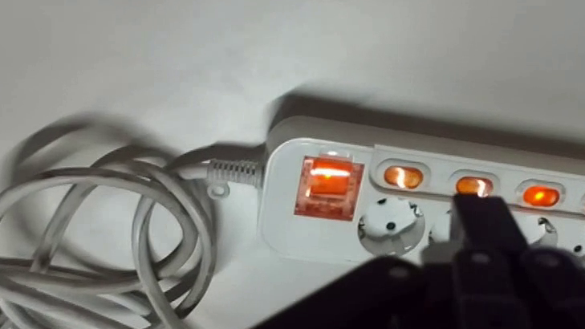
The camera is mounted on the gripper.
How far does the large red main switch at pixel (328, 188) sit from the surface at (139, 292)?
approximately 14.9cm

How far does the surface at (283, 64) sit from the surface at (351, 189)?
approximately 7.9cm

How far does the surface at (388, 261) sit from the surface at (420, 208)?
approximately 21.1cm

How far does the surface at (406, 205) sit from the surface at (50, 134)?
approximately 20.1cm

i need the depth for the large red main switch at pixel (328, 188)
approximately 31.9cm

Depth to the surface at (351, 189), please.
approximately 32.0cm

